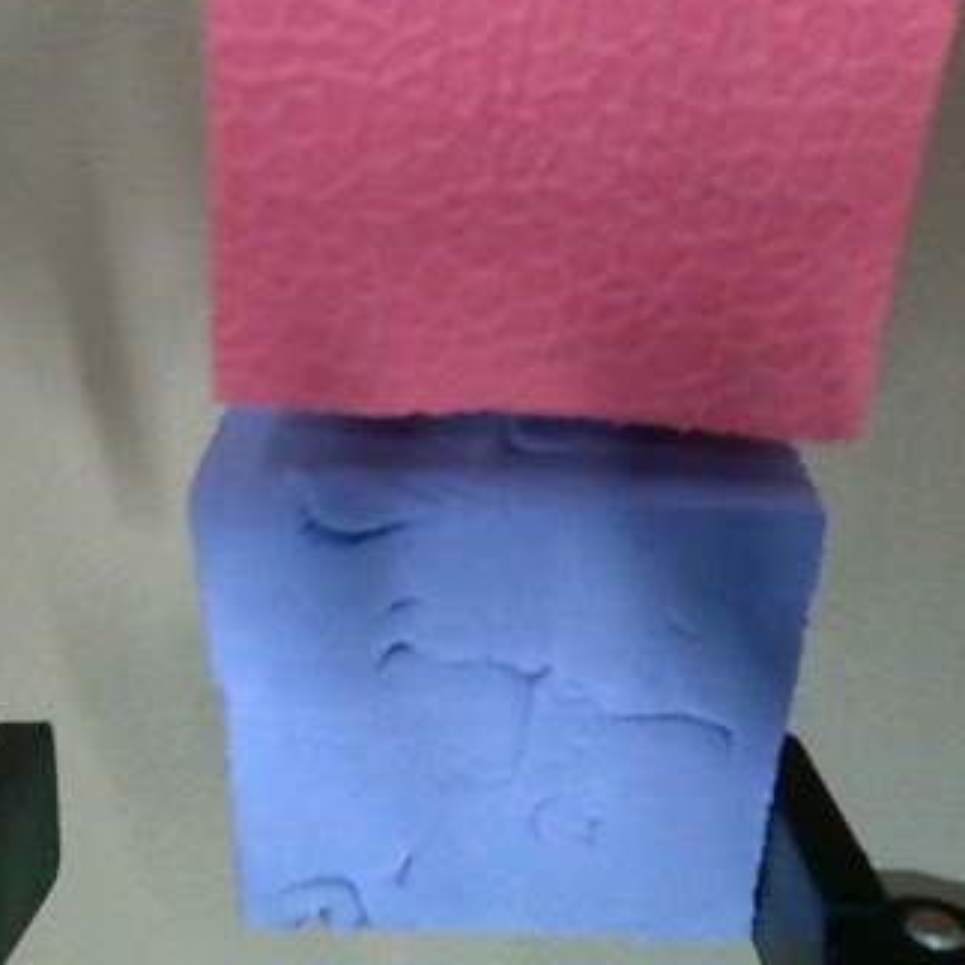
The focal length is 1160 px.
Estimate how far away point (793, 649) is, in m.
0.11
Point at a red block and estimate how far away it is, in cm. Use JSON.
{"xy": [584, 76], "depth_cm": 9.1}
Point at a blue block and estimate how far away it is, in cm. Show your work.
Position in the image: (506, 703)
Opposite edges: (211, 668), (796, 686)
Size in the image = sqrt((796 - 211)**2 + (686 - 668)**2) = 585 px
Physical size ~ 5.7 cm
Depth = focal length * physical size / size in the image = 1160 * 5.7 / 585 = 11.3 cm
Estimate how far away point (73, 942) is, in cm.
22.0
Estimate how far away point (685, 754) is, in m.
0.12
